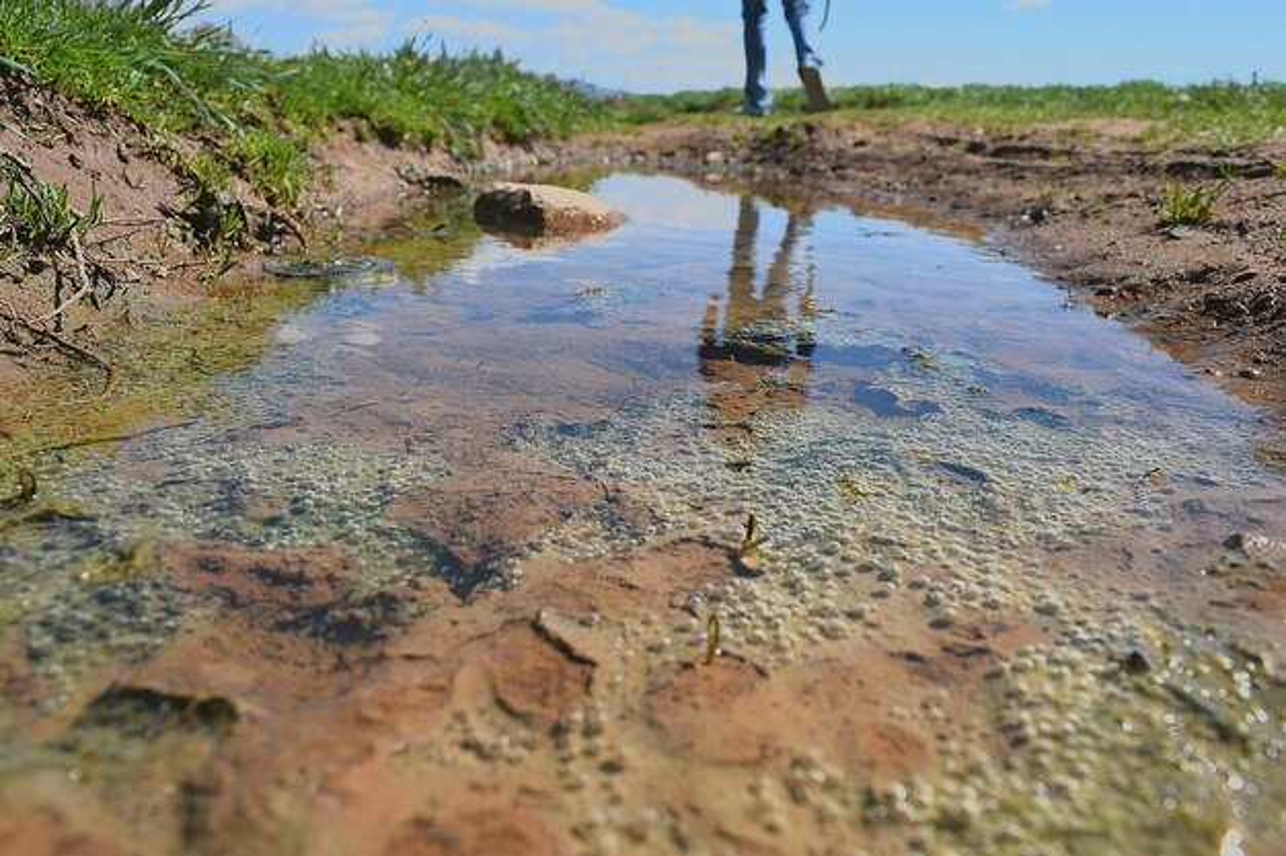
The range from the camera to the rock seen at <543, 210> is 3.07 metres.
At full length, the rock seen at <543, 210> measures close to 0.38 metres.
